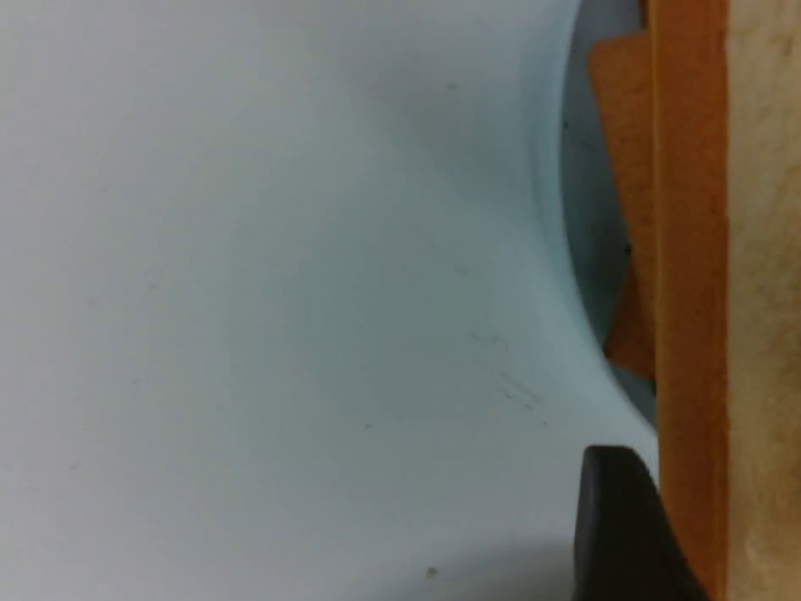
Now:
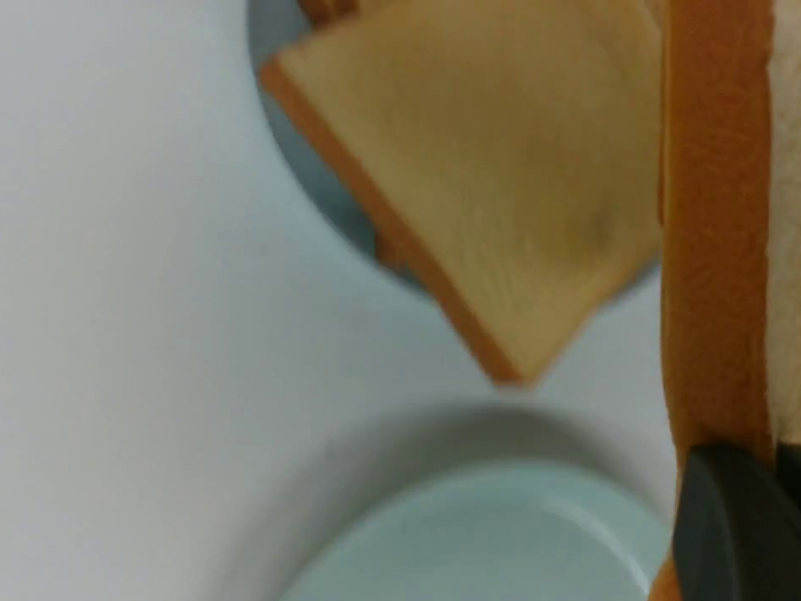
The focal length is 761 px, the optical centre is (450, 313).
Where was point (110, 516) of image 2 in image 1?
[133, 579]
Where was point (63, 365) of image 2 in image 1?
[147, 361]
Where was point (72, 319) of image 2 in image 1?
[181, 301]
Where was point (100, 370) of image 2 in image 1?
[192, 381]
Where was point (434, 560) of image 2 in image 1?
out of view
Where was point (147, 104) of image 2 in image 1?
[382, 40]
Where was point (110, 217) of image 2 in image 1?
[281, 178]
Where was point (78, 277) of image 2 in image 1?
[211, 246]
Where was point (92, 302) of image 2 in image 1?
[215, 286]
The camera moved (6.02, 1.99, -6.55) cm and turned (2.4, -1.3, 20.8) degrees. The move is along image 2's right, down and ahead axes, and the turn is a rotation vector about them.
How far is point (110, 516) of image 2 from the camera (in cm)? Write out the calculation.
Same point in image 1: (133, 579)
Lens distortion: small
With the camera's turn undone = (133, 579) rotated by (-2.4, 1.3, -20.8) degrees = (269, 706)
Disparity in y = 706 - 516 = 190 px
Pixels from centre = 706 - 313 = 393 px
Depth = (focal length × move down - pixels from centre × move ahead) / disparity = (761 × 1.99 - 393 × (-6.55)) / 190 = (1514.39 - (-2574.15)) / 190 = 4088.54 / 190 = 21.5 cm
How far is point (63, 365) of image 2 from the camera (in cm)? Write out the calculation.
Same point in image 1: (147, 361)
Lens distortion: small
With the camera's turn undone = (147, 361) rotated by (-2.4, 1.3, -20.8) degrees = (207, 493)
Disparity in x = 207 - 63 = 144 px
Pixels from centre = 207 - 450 = -243 px
Depth = (focal length × move right - pixels from centre × move ahead) / disparity = (761 × 6.02 - (-243) × (-6.55)) / 144 = (4581.22 - 1591.65) / 144 = 2989.57 / 144 = 20.8 cm
